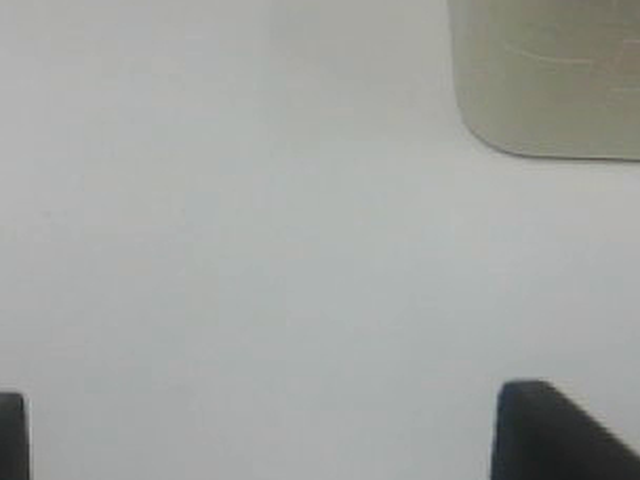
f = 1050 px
The camera is separated from pixel [342, 291] by 42 cm.
Pixel [213, 60] and pixel [510, 270] differ in depth, and the closer of them is pixel [510, 270].
The actual distance between pixel [552, 306] and pixel [342, 291] is close to 8 cm.
Judging by eye, pixel [367, 217] is 45 cm from the camera.
